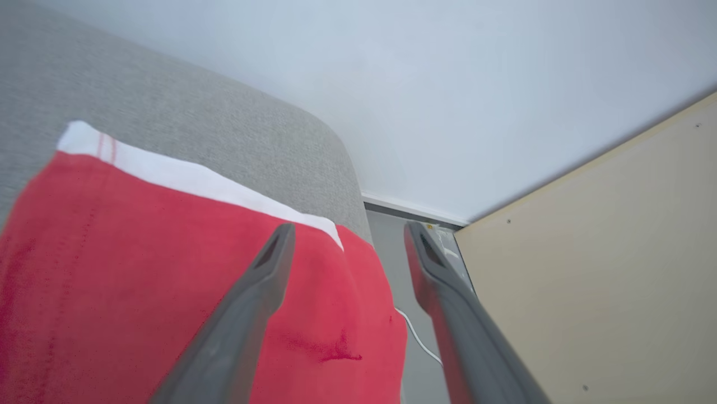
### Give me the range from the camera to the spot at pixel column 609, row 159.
78.9 cm.

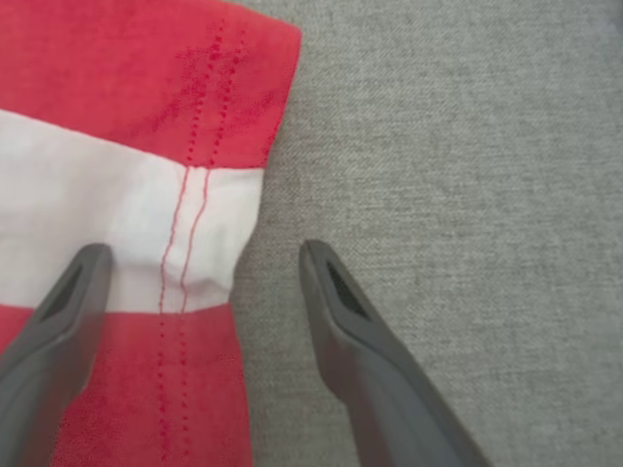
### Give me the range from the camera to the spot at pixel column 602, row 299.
12.1 cm.

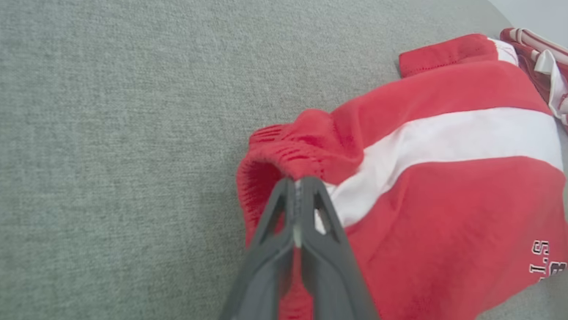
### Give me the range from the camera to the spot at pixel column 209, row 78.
17.5 cm.

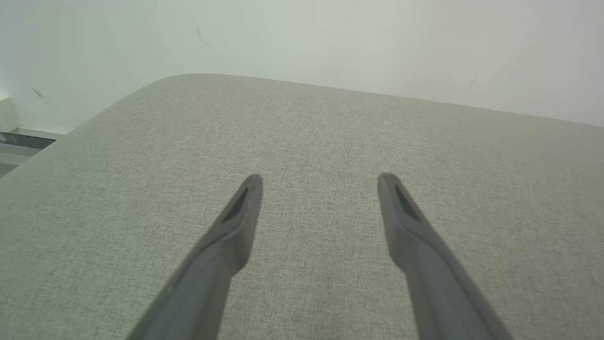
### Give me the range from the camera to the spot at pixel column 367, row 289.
18.5 cm.

